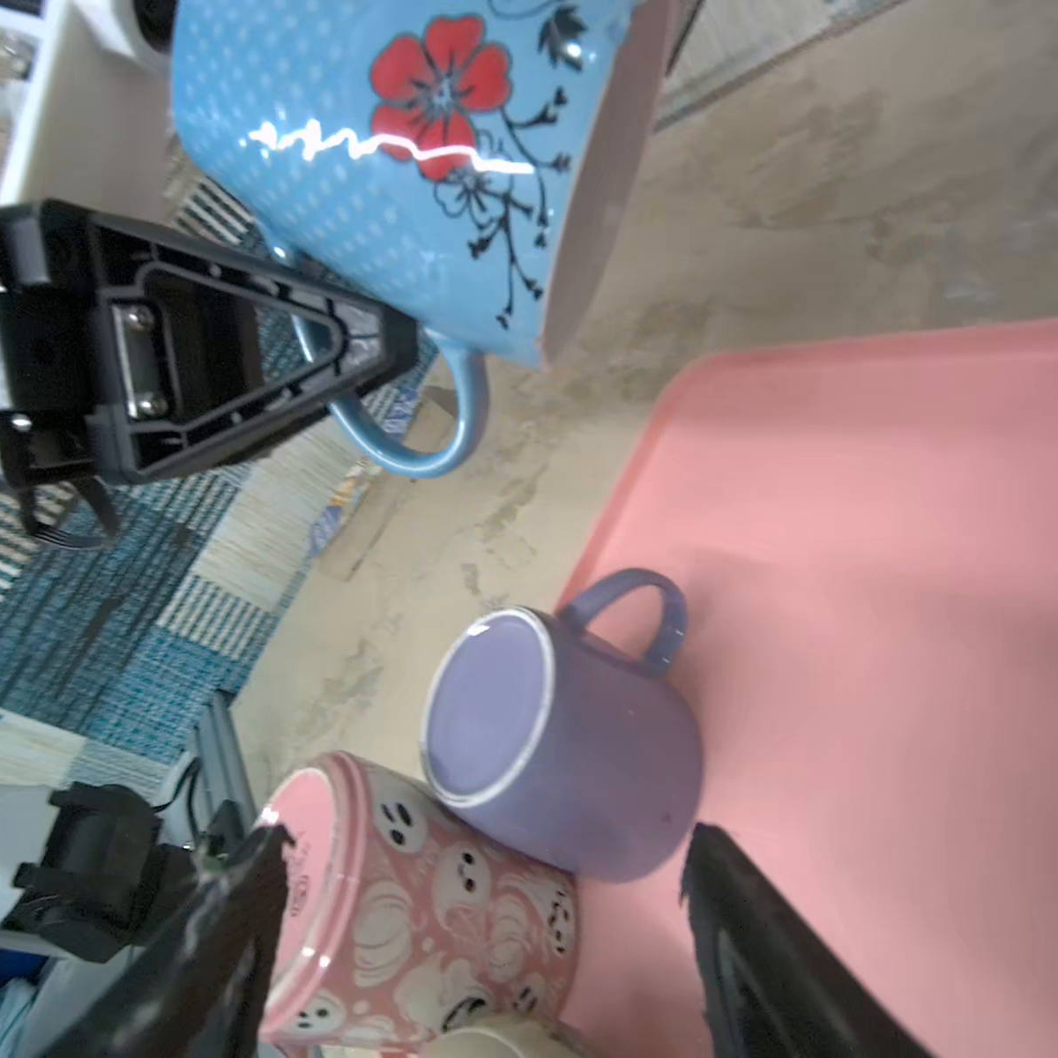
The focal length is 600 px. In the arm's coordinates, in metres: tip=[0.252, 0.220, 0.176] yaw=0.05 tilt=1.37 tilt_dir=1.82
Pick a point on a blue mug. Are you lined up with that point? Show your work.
Blue mug: pixel (422, 137)
Where the gripper would land, going straight down: (870, 1009)
Offset right in the picture ~ 0.045 m, after correcting for the viewing angle (in raw pixels, the point is left of the landing spot)
Offset up in the picture ~ 0.098 m
Picture right, in the arm's axes = (cos(yaw), sin(yaw)) = (cos(0.05), sin(0.05)) = (0.999, 0.050)
Picture up, in the arm's axes = (-sin(yaw), cos(yaw)) = (-0.050, 0.999)
Move = offset right * picture right + offset up * picture up = 0.045 * (0.999, 0.050) + 0.098 * (-0.050, 0.999) = (0.040, 0.100) m
Goal = tip + move = (0.252, 0.220) + (0.040, 0.100) = (0.292, 0.320) m
Length of the move = sqrt(0.040**2 + 0.100**2) = 0.108 m
Lined up (within 0.02 m)? 0.108 >= 0.02, so no
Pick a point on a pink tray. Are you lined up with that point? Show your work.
Pink tray: pixel (999, 541)
Where the gripper would land, going straight down: (870, 1009)
Offset right in the picture ~ 0.098 m
Offset up in the picture ~ 0.108 m
Picture right, in the arm's axes = (cos(yaw), sin(yaw)) = (cos(0.05), sin(0.05)) = (0.999, 0.050)
Picture up, in the arm's axes = (-sin(yaw), cos(yaw)) = (-0.050, 0.999)
Move = offset right * picture right + offset up * picture up = 0.098 * (0.999, 0.050) + 0.108 * (-0.050, 0.999) = (0.093, 0.113) m
Goal = tip + move = (0.252, 0.220) + (0.093, 0.113) = (0.345, 0.333) m
Length of the move = sqrt(0.093**2 + 0.113**2) = 0.146 m
Lined up (within 0.02 m)? 0.146 >= 0.02, so no
